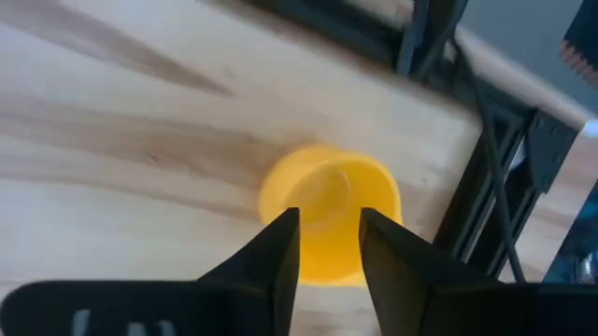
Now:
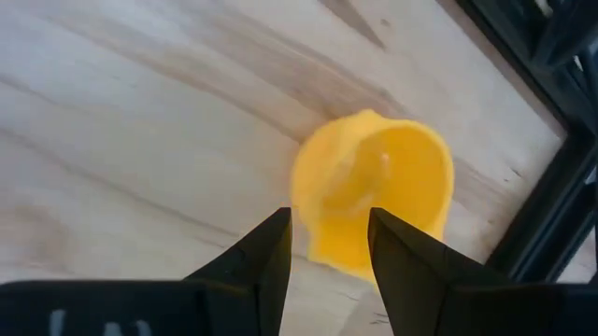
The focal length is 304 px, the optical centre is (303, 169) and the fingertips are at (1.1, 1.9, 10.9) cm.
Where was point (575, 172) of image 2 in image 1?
[495, 158]
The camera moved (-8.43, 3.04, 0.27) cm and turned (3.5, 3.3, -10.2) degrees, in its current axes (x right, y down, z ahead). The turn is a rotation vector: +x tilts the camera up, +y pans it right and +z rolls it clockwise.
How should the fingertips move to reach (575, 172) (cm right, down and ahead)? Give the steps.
Match in image 1: (495, 158)
Lens distortion: small
Corrected for the turn = (495, 158) rotated by (-3.5, -3.3, 10.2) degrees = (469, 208)
Parallax in x = 469 - 575 = -106 px
Pixels from centre = 469 - 303 = 166 px
Depth = (focal length · move right - pixels from centre · move ahead) / parallax = (304 · (-8.43) - 166 · 0.27) / (-106) = (-2562.72 - 44.82) / (-106) = -2607.54 / (-106) = 24.6 cm
Right of the camera ≈ 22.3 cm
Down from the camera ≈ 0.2 cm
Offset = (right, down, depth) - fingertips = (22.3, 0.2, 24.6) - (1.1, 1.9, 10.9) = (21.2, -1.7, 13.7) cm
If I closed now, would that point be between the fingertips? no
